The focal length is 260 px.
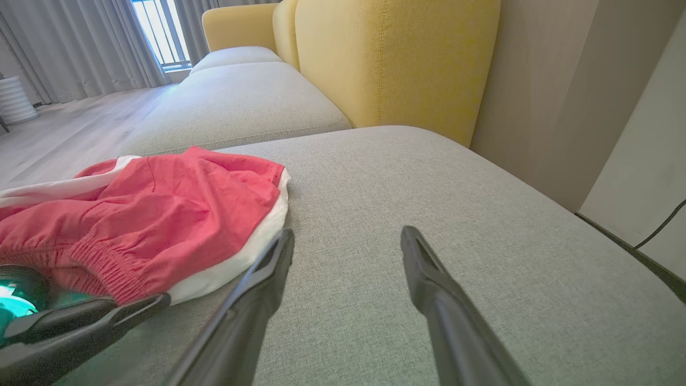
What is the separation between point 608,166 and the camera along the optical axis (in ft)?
2.124

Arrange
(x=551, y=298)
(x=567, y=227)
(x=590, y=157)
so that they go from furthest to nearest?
(x=590, y=157) → (x=567, y=227) → (x=551, y=298)

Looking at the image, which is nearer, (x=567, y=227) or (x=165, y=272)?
(x=165, y=272)

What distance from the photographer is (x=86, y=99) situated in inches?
108.65

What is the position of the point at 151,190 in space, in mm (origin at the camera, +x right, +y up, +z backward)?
(-213, 26, -290)

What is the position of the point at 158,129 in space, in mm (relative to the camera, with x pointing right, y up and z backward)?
(-423, 194, -594)

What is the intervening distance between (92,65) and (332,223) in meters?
4.050

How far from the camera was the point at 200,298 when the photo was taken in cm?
19.7

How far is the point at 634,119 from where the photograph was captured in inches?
22.47

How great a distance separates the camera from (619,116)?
567 mm

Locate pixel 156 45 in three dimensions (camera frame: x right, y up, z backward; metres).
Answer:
(-2.143, 1.942, -2.934)

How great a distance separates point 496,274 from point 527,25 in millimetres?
588

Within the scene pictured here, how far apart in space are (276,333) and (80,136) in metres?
2.430

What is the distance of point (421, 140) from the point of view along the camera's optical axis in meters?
0.442

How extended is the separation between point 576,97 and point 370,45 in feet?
1.393

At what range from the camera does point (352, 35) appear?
610mm

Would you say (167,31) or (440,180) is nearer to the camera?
(440,180)

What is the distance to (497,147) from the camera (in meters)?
0.663

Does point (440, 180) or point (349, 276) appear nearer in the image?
point (349, 276)

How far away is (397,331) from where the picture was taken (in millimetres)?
179

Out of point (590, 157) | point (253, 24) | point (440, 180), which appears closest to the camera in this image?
point (440, 180)

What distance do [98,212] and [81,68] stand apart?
13.155ft

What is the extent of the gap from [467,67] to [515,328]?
60.4 cm
